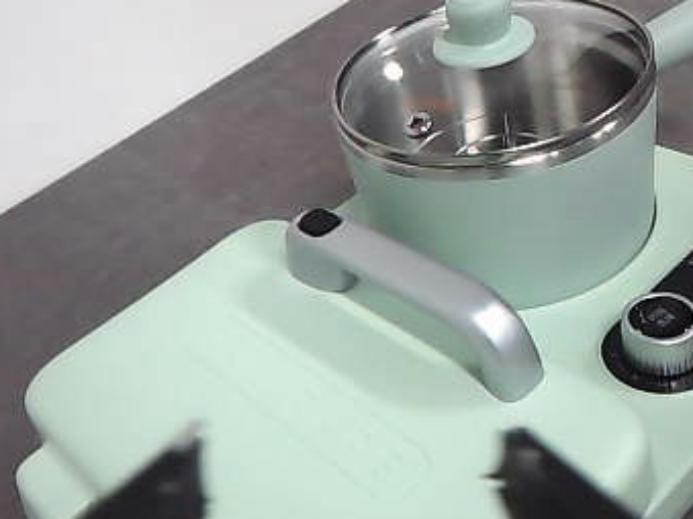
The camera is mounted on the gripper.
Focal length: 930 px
**Suppose the lens faces south horizontally: is the knob at (x=661, y=338) more to the west or east of the image centre?**
west

**Splitting the image down the middle and listing items per half, on which half's list, left or right, does the pot at (x=493, y=119) not appear?**
left

**Hit the pot at (x=493, y=119) from its left side, as seen in the image: would it move toward the picture's middle?**
no

